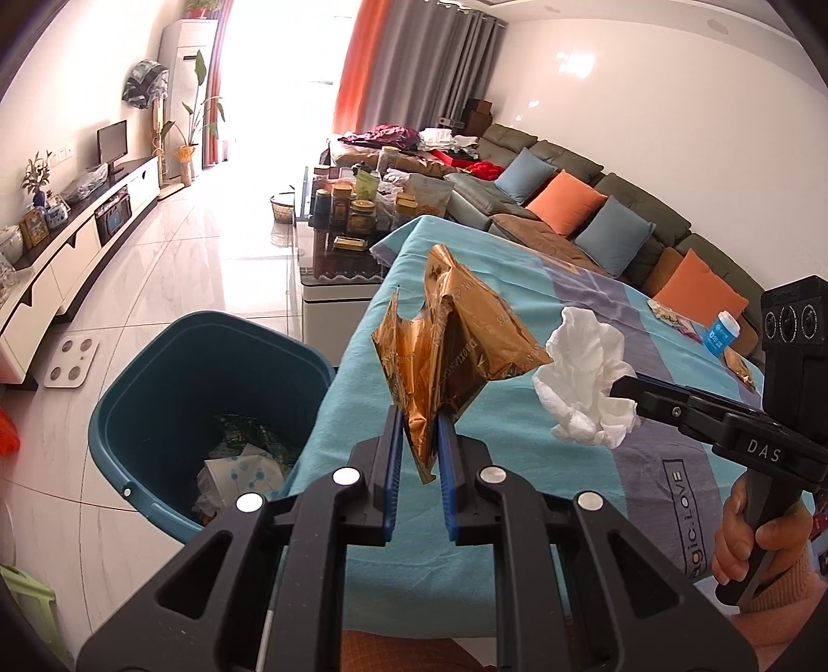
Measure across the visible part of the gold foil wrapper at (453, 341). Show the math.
True span: about 5.6 cm
Edges: (394, 402), (499, 296)
Apparent span = sqrt((499 - 394)^2 + (402 - 296)^2) = 149 px
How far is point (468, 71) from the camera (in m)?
2.696
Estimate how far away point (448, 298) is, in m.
0.111
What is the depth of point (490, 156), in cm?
245.5
